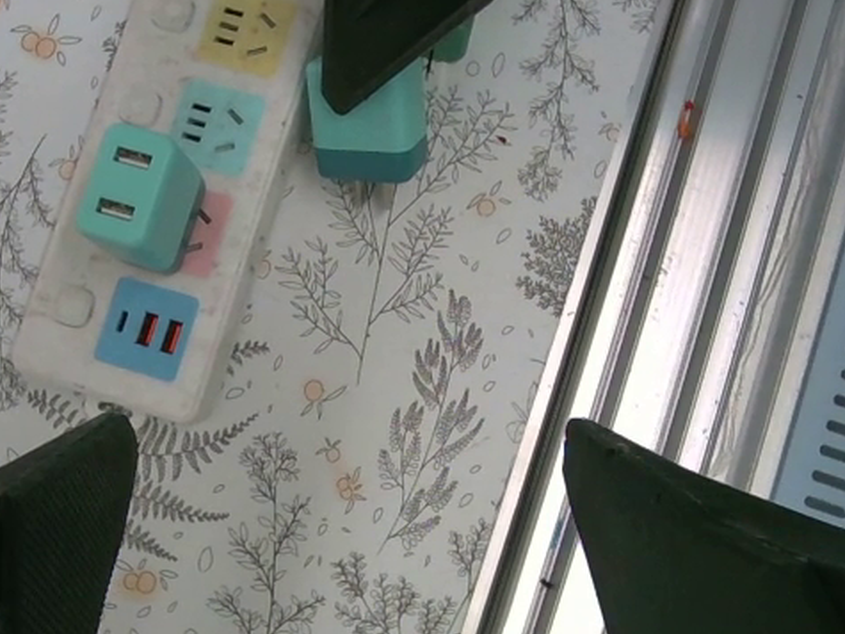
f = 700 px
In image terms, which way, right or left, should the gripper shift to go from the teal plug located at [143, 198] over to the blue USB block located at [376, 141]?
Right
If you ran np.fliplr on the photo, which side would the teal plug appear on, right or left?
Right
